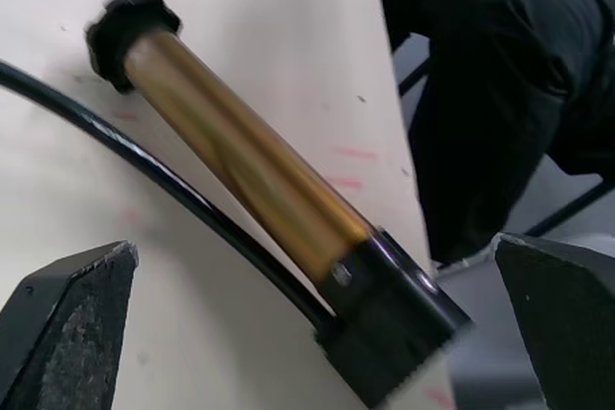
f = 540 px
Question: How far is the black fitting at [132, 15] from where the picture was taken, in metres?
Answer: Somewhere near 0.213 m.

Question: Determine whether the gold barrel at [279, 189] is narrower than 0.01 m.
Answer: No.

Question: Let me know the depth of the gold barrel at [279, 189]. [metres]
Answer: The gold barrel at [279, 189] sits about 0.178 m away.

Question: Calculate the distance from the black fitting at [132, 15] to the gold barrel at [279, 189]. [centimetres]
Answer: Estimated: 9.8 cm.

